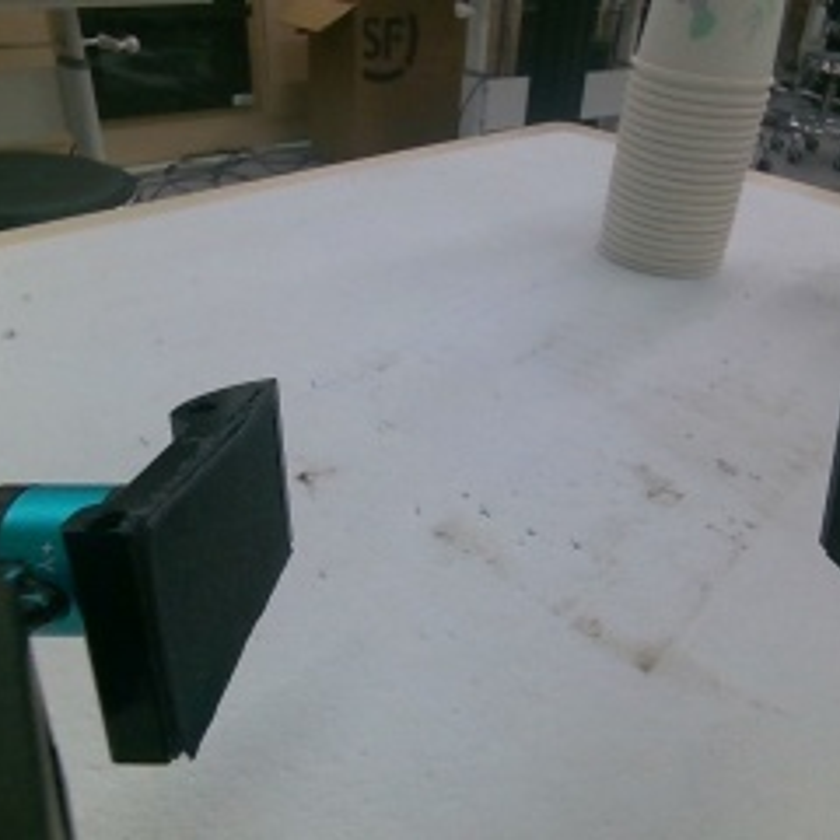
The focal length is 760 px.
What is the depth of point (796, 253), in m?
0.472
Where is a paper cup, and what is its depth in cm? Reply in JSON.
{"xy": [708, 36], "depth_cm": 35.6}
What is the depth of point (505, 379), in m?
0.308
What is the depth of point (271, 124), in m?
2.777
